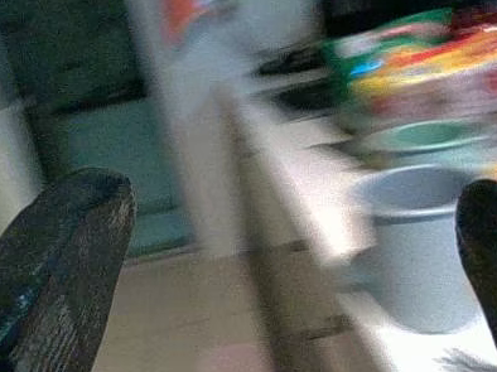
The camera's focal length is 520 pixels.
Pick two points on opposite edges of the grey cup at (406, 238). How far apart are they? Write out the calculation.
True size: about 10.8 cm
Edge pixels: (403, 168), (412, 331)
Apparent size = sqrt((412 - 403)^2 + (331 - 168)^2) = 163 px
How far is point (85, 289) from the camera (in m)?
0.075
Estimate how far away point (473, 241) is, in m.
0.096
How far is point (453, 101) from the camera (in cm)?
49.7
